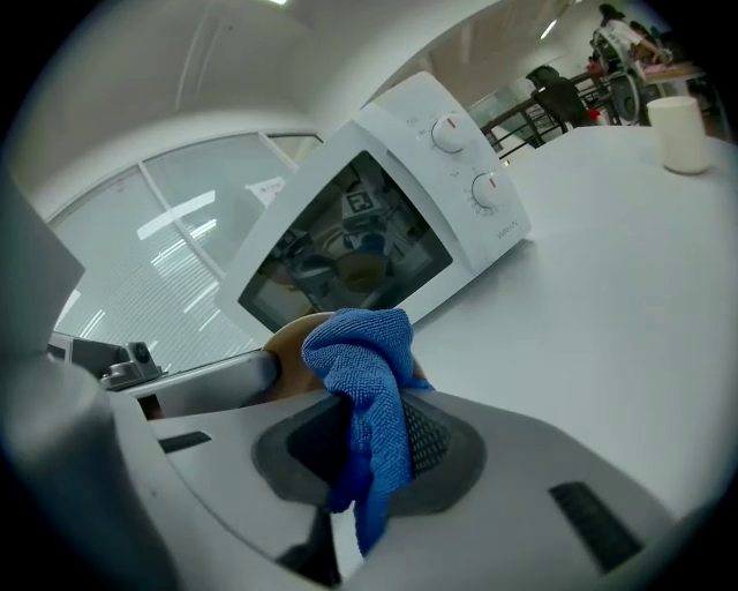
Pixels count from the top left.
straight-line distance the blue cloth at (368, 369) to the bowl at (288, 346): 6.9 cm
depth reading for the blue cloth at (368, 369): 8.8 cm
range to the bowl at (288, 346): 12.1 cm
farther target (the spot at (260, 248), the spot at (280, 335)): the spot at (260, 248)
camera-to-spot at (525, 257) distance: 17.7 cm
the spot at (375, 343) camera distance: 9.5 cm
